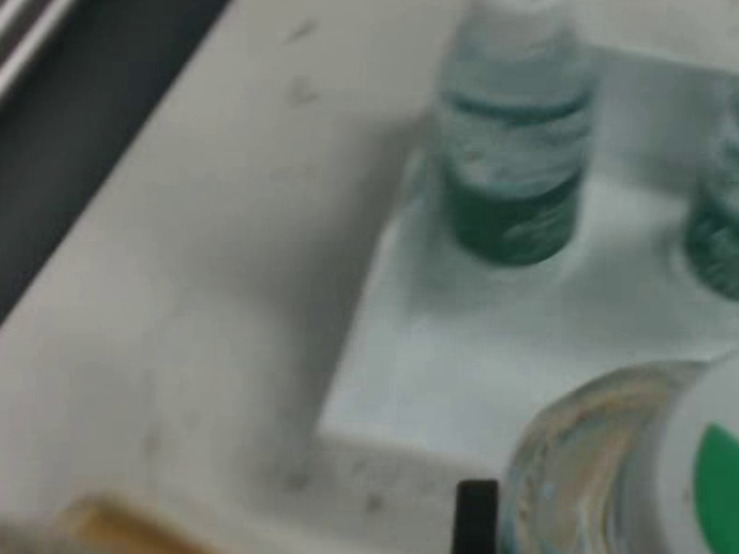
1. Looking at this photo, what's the depth of the spot at pixel (491, 292) in centimetres? Format: JSON
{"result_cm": 51.9}
2. Looking at this photo, what's the depth of the spot at pixel (103, 272) in centimetres? Format: JSON
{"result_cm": 54.4}
3. Looking at this photo, what's the depth of the spot at pixel (485, 457) in centimetres? Format: JSON
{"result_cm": 48.5}
4. Looking at this photo, what's the depth of the spot at pixel (300, 156) in centimetres? Format: JSON
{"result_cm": 56.4}
